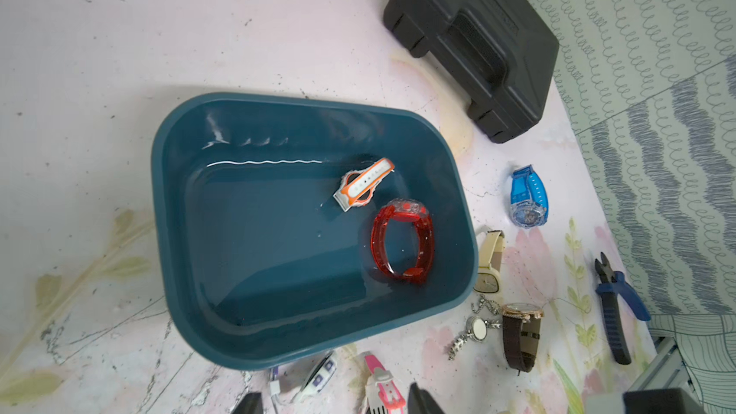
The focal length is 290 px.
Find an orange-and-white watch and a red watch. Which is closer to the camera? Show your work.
Orange-and-white watch: pixel (365, 181), depth ~ 25.7 cm
Red watch: pixel (401, 241), depth ~ 30.4 cm
Depths: 25.7 < 30.4
Closer: orange-and-white watch
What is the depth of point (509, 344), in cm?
32.7
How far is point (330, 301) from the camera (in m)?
0.257
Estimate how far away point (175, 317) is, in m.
0.152
